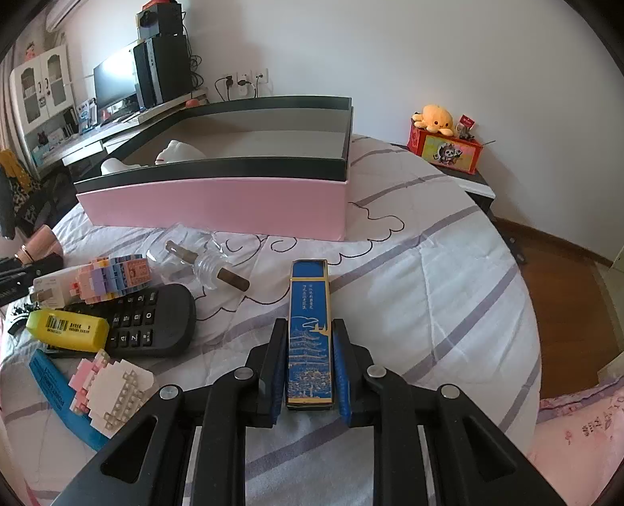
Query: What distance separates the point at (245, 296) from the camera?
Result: approximately 134 millimetres
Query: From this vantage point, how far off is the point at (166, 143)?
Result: approximately 299 millimetres
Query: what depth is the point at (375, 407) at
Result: approximately 62 millimetres
